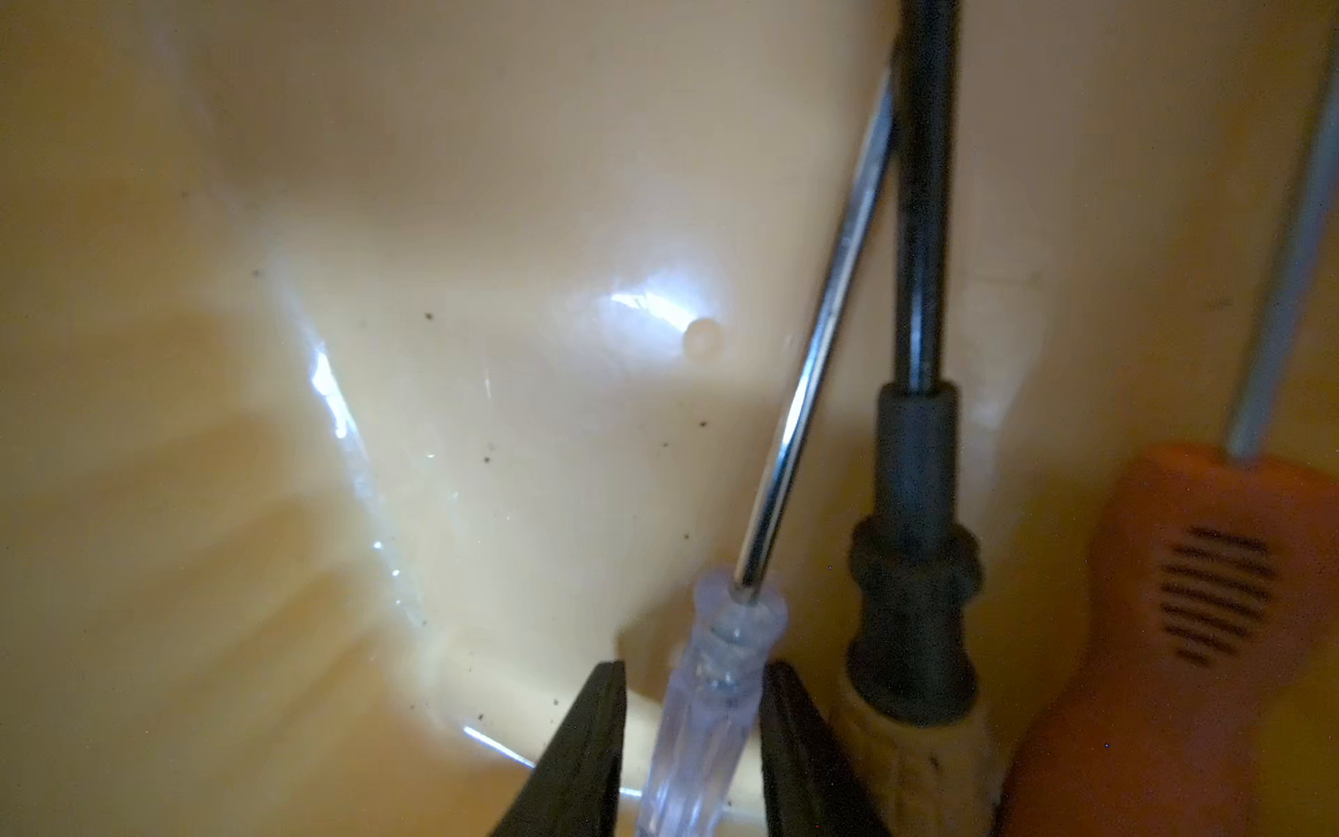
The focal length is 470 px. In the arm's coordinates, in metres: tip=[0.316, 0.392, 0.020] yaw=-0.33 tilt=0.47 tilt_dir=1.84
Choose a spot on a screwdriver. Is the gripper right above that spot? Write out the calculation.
Screwdriver: at (722, 605)
Where the gripper would land: (679, 688)
Gap right in the image ~ 0.009 m
Gap up in the image ~ 0.017 m
Image right, in the arm's axes = (cos(yaw), sin(yaw)) = (cos(-0.33), sin(-0.33)) = (0.946, -0.324)
Image up, in the arm's axes = (-sin(yaw), cos(yaw)) = (0.324, 0.946)
Move = gap right * image right + gap up * image up = 0.009 * (0.946, -0.324) + 0.017 * (0.324, 0.946) = (0.014, 0.013) m
Goal = tip + move = (0.316, 0.392) + (0.014, 0.013) = (0.330, 0.405) m
Length of the move = sqrt(0.014**2 + 0.013**2) = 0.019 m
Lined up (within 0.02 m)? 0.019 < 0.02, so yes
